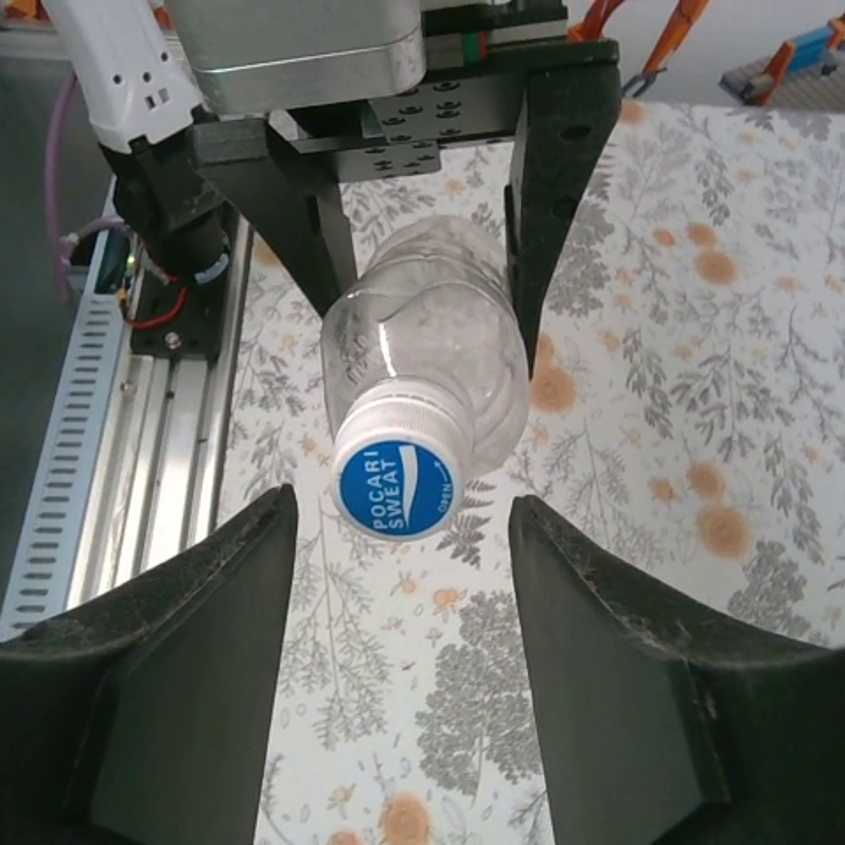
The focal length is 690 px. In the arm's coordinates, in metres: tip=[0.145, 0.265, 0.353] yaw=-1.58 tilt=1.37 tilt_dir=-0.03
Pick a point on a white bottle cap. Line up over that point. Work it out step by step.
White bottle cap: pixel (404, 439)
Where the gripper would land: (402, 508)
Error right in the image: about 0.000 m
Error up in the image: about 0.010 m
Image right, in the arm's axes = (cos(yaw), sin(yaw)) = (cos(-1.58), sin(-1.58)) = (-0.009, -1.000)
Image up, in the arm's axes = (-sin(yaw), cos(yaw)) = (1.000, -0.009)
Move = error right * image right + error up * image up = 0.000 * (-0.009, -1.000) + 0.010 * (1.000, -0.009) = (0.010, 0.000) m
Goal = tip + move = (0.145, 0.265) + (0.010, 0.000) = (0.155, 0.265) m
Length of the move = sqrt(0.010^2 + 0.000^2) = 0.010 m
Lined up before moving (within 0.02 m)? 0.010 < 0.02, so yes
